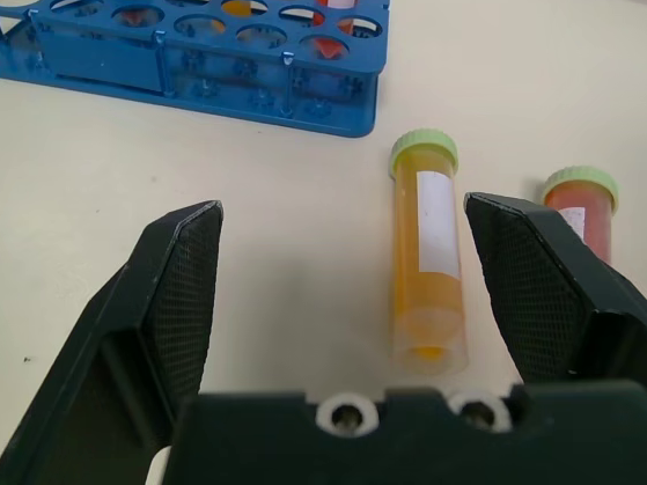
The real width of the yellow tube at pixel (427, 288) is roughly 2.7 cm.
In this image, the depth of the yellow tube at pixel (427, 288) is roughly 18.3 cm.
